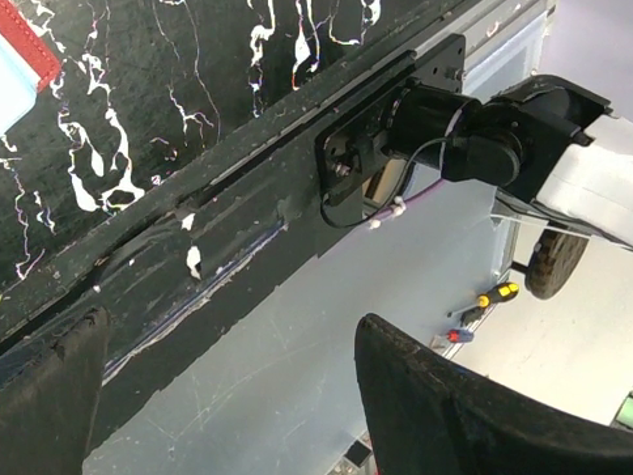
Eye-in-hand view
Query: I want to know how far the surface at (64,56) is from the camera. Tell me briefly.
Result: About 10.0 inches from the camera.
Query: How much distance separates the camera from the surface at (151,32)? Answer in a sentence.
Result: It's about 11.2 inches away.
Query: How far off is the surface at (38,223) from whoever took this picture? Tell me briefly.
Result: Depth: 10.8 inches.
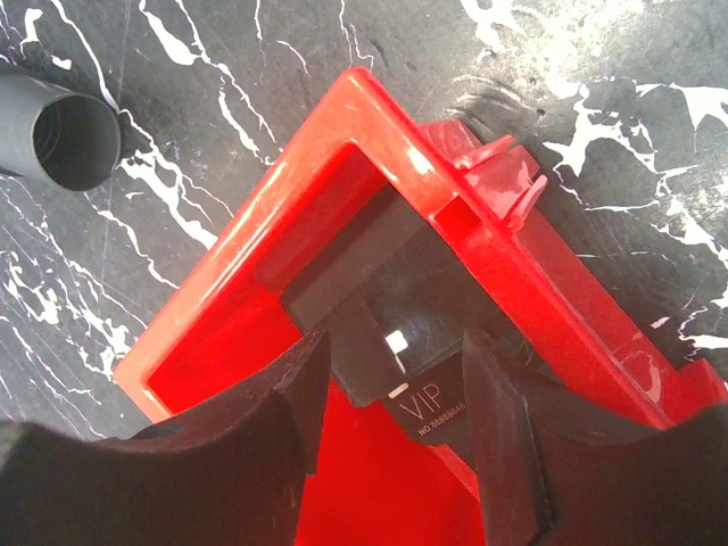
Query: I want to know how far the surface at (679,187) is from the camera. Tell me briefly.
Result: About 5.5 inches from the camera.
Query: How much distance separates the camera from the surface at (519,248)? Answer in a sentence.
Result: It's about 3.8 inches away.
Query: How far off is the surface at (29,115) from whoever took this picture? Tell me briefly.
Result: Depth: 7.5 inches.
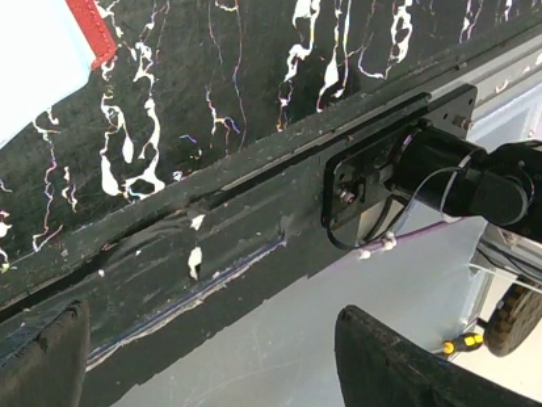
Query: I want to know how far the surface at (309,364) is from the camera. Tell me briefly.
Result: About 23.6 inches from the camera.
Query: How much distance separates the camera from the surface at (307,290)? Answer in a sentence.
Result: It's about 20.5 inches away.
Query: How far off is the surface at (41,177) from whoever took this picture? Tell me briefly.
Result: Depth: 10.8 inches.
